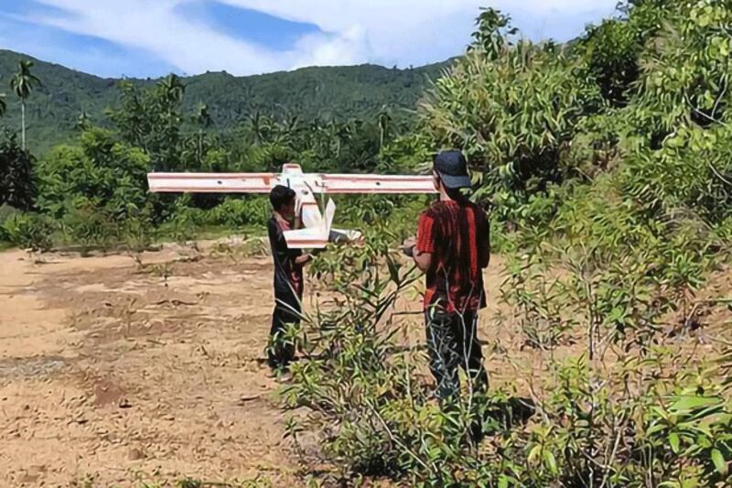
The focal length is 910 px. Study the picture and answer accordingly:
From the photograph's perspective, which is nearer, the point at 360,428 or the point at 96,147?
the point at 360,428

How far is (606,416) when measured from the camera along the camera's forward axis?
9.96 feet

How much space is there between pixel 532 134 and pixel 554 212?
3.92ft

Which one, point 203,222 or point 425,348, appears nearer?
point 425,348

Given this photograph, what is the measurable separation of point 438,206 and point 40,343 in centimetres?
469

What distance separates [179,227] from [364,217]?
17.8m

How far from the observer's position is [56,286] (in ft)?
37.7

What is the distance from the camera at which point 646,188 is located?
741 centimetres

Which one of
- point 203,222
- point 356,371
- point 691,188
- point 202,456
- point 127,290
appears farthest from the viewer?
point 203,222

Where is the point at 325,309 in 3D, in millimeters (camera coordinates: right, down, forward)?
(-328, 523, 7371)

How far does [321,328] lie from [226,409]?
1647 mm

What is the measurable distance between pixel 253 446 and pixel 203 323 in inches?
148

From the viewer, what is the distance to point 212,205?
118 ft

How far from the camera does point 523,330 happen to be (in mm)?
3820

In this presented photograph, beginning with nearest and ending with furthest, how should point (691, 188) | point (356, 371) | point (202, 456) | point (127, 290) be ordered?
point (356, 371)
point (202, 456)
point (691, 188)
point (127, 290)

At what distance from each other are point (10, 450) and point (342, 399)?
6.60 feet

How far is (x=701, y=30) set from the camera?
6.31 metres

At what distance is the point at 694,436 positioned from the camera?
220 cm

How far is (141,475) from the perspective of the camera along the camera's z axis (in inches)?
169

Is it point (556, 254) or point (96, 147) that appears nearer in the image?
point (556, 254)

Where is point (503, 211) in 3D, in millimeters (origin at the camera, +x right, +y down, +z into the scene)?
(1862, -445, 12367)

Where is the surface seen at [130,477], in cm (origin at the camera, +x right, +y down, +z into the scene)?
(-111, 110, 432)

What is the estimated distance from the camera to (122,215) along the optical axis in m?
19.7
